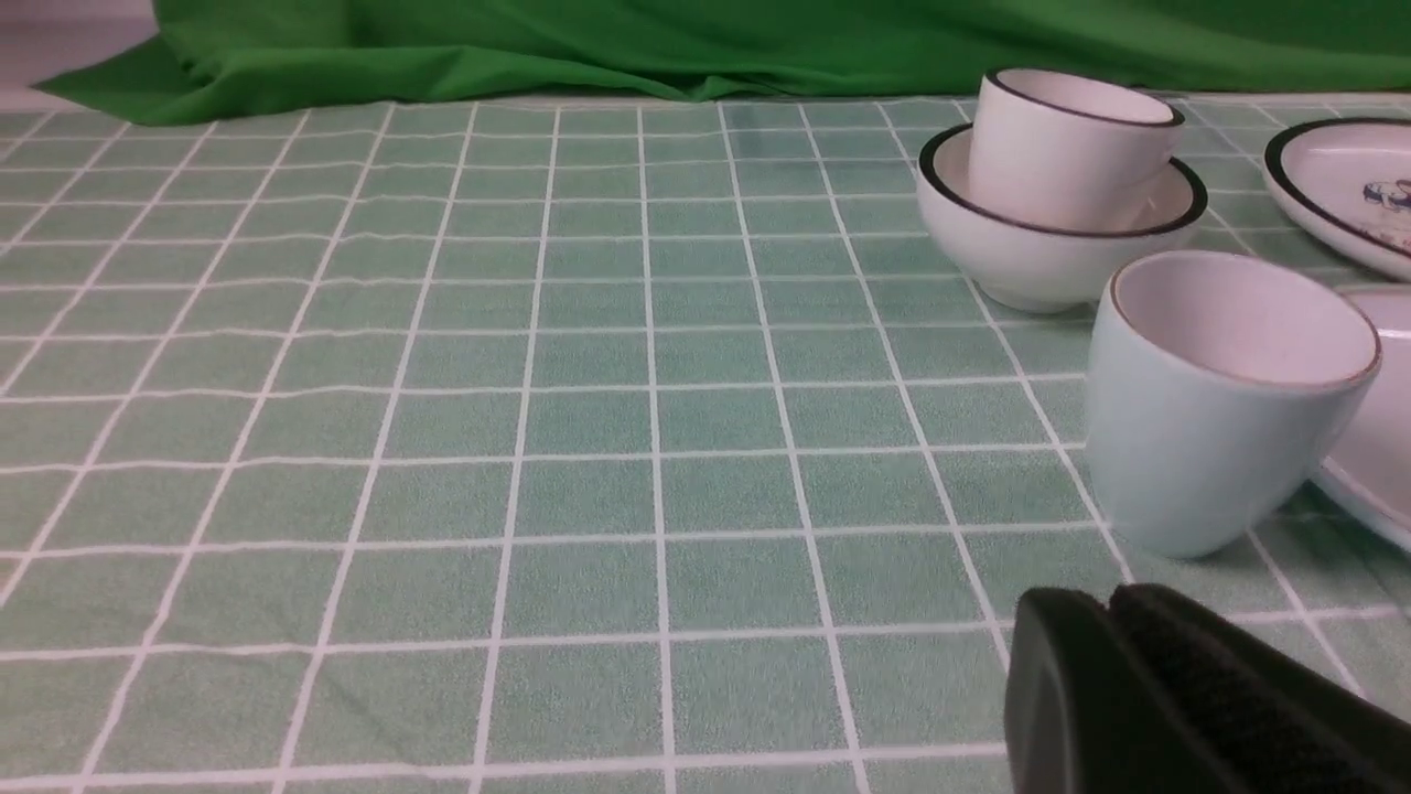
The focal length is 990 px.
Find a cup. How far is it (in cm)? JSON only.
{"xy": [1237, 351], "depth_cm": 31.6}
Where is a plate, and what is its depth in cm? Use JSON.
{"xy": [1335, 158], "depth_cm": 53.2}
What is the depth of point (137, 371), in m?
0.373
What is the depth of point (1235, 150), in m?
0.559
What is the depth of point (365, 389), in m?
0.367
